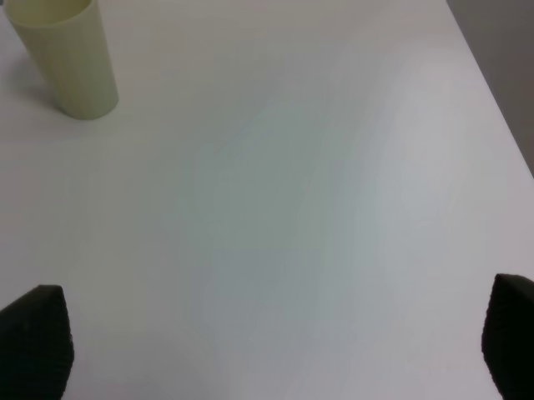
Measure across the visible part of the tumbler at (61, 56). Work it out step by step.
True size ≈ 5.1 cm
Edge pixels: (35, 63), (107, 46)
Size in the image = √((107 − 35)² + (63 − 46)²) = 74 px
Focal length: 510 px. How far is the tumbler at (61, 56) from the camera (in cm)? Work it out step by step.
Depth = focal length × true size ÷ size in the image = 510 × 5.1 ÷ 74 = 35.1 cm
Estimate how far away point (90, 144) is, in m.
0.410
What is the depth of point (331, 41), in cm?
51.6
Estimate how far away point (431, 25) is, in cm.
54.5
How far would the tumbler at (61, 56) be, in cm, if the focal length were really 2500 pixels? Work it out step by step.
Depth = focal length × true size ÷ size in the image = 2500 × 5.1 ÷ 74 = 172.3 cm
